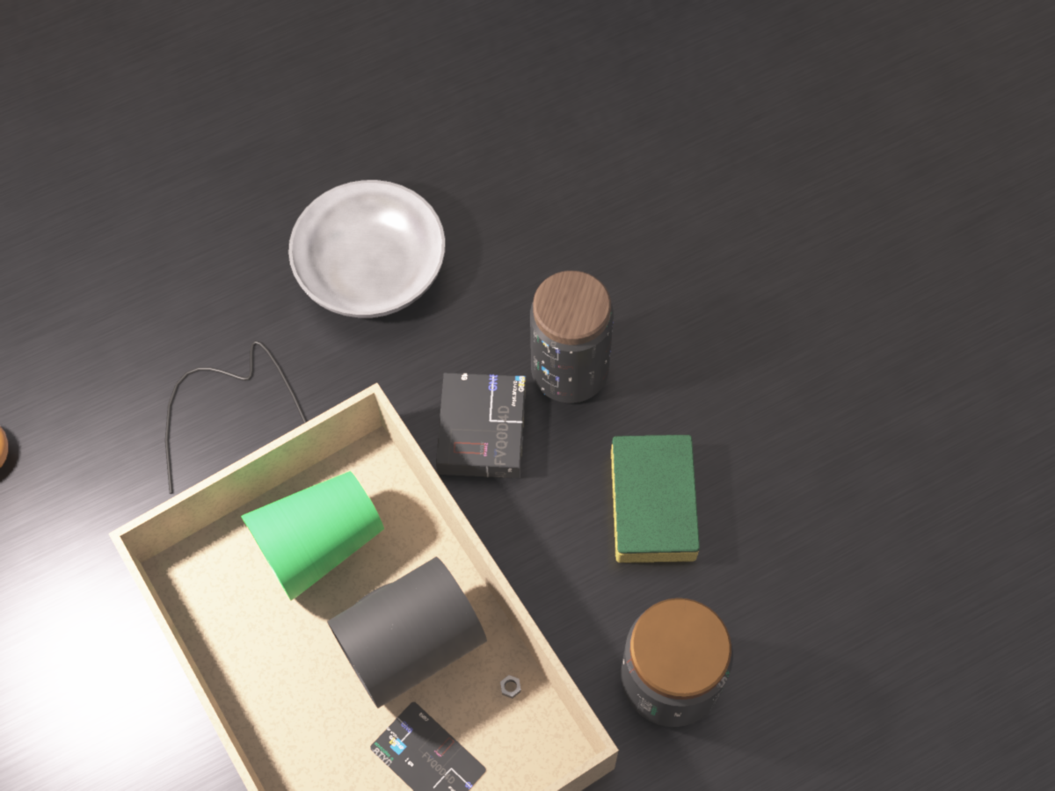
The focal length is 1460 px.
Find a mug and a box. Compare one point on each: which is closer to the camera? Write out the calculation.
Mug: pixel (407, 631), depth ≈ 116.9 cm
Box: pixel (481, 425), depth ≈ 131.9 cm
Comparison: 116.9 < 131.9
Closer: mug
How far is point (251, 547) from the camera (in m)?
1.30
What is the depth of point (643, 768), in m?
1.21
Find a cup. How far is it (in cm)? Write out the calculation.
Pixel: (314, 531)
Opposite edges: (265, 559), (369, 498)
Apparent size = √((369 − 265)² + (559 − 498)²) = 121 px
Physical size ≈ 10.0 cm
Distance from the camera = focal length × physical size / apparent size = 1460 × 10.0 / 121 = 120.7 cm
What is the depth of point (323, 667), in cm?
125.0
